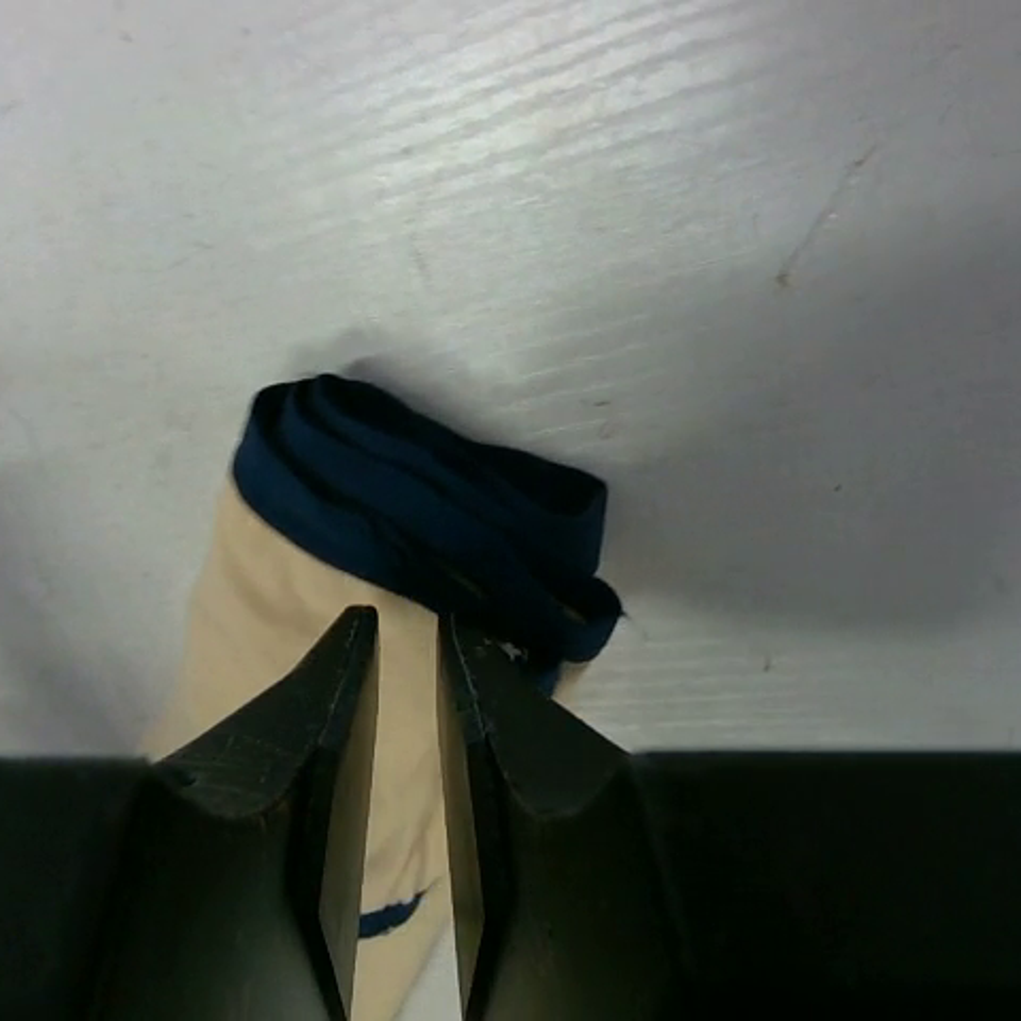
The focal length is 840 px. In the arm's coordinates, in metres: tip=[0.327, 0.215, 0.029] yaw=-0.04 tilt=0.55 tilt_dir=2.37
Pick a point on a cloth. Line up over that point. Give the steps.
Cloth: pixel (354, 500)
Where the gripper would land: (443, 548)
Offset right in the image ≈ -0.009 m
Offset up in the image ≈ 0.019 m
Image right, in the arm's axes = (cos(yaw), sin(yaw)) = (cos(-0.04), sin(-0.04)) = (0.999, -0.040)
Image up, in the arm's axes = (-sin(yaw), cos(yaw)) = (0.040, 0.999)
Move = offset right * image right + offset up * image up = -0.009 * (0.999, -0.040) + 0.019 * (0.040, 0.999) = (-0.008, 0.019) m
Target = tip + move = (0.327, 0.215) + (-0.008, 0.019) = (0.319, 0.234) m
Distance to move = sqrt((-0.008)^2 + 0.019^2) = 0.021 m
Lined up before moving (within 0.02 m)? 0.021 >= 0.02, so no
